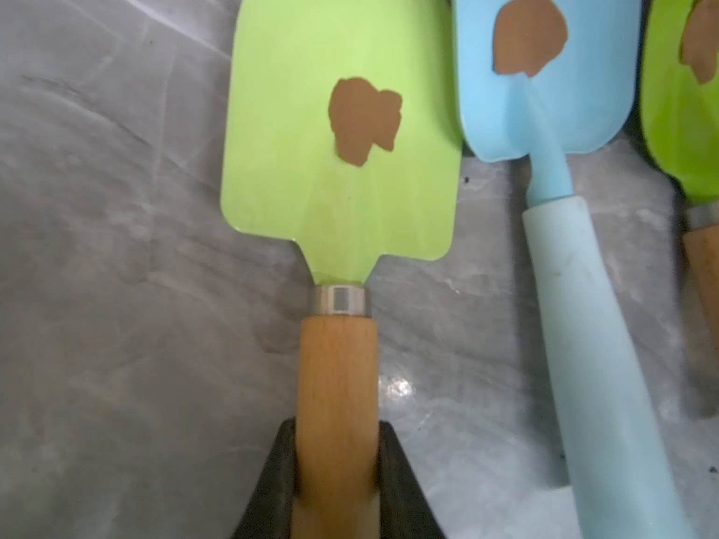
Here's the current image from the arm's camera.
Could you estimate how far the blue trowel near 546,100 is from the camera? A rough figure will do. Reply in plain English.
From the look of it, the blue trowel near 546,100 is 11 cm from the camera.
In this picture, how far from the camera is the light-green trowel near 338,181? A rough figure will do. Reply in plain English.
Looking through the camera, the light-green trowel near 338,181 is about 9 cm away.
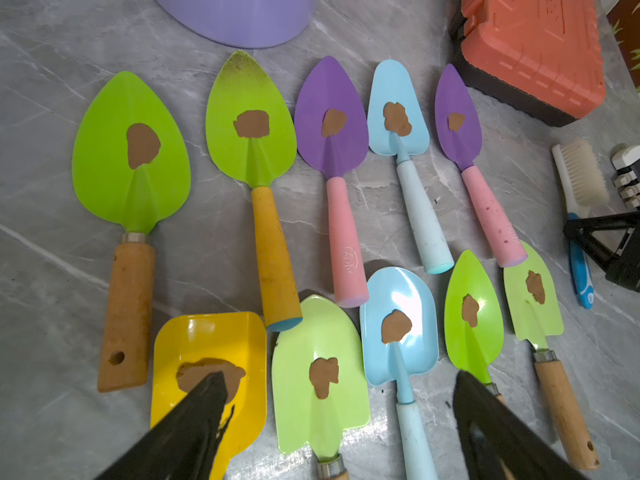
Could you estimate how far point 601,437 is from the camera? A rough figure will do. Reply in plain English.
From the look of it, point 601,437 is 26 cm from the camera.
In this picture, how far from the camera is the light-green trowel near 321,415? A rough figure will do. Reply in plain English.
Looking through the camera, the light-green trowel near 321,415 is about 20 cm away.
